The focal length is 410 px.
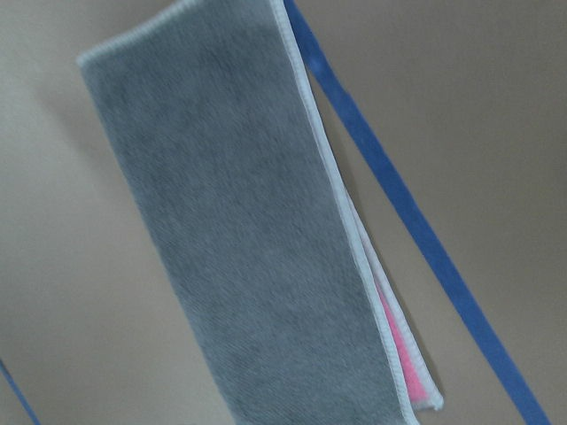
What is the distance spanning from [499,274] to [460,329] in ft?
0.116

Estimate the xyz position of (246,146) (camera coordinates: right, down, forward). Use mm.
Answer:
(-20, -35, 220)

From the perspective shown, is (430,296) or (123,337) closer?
(430,296)

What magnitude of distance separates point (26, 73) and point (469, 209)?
0.964ft

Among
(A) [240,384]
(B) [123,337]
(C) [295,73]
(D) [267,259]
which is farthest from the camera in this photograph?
(B) [123,337]

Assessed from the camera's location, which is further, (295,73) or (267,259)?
(267,259)

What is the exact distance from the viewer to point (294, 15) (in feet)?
0.654

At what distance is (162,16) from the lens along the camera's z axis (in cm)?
22.3

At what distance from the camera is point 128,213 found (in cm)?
27.3

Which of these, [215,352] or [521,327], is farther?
[215,352]

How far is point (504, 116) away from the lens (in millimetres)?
175

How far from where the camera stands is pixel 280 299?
0.234 metres

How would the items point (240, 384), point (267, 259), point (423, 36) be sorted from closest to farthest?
point (423, 36) < point (267, 259) < point (240, 384)

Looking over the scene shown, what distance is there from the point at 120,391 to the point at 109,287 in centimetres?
9.2

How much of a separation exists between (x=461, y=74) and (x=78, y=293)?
0.986ft

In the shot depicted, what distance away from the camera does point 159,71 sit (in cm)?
22.8

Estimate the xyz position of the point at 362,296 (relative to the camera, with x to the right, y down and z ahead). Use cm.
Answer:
(4.2, 4.5, 21.5)

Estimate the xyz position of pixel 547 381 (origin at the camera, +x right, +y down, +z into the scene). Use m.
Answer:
(0.126, 0.082, 0.194)

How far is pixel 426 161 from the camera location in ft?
0.631

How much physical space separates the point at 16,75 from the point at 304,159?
0.726 feet

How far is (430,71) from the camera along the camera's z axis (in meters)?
0.182

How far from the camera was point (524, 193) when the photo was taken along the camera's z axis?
179 millimetres

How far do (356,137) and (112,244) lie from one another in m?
0.189
